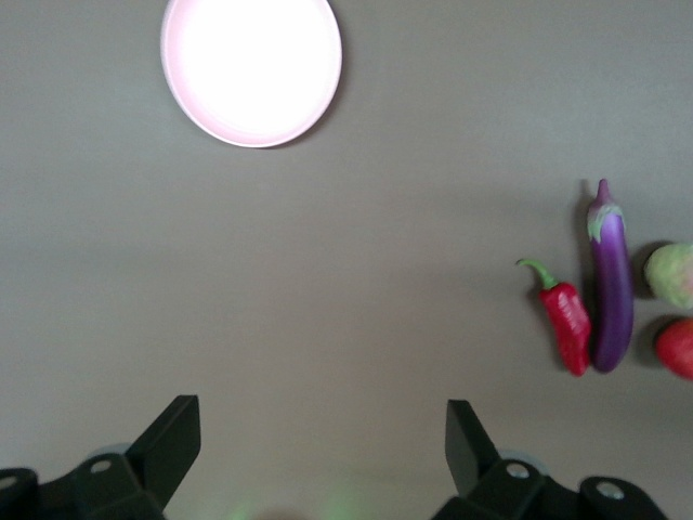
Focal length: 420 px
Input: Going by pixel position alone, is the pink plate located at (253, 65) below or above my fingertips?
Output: above
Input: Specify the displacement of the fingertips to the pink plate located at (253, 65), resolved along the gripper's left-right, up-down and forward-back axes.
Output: left: 10.1 centimeters, up: 26.2 centimeters, forward: 33.9 centimeters
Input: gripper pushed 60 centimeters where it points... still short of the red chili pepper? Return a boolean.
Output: false
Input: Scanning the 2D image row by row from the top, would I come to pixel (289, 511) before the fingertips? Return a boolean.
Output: false
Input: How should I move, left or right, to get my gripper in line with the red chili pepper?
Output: right
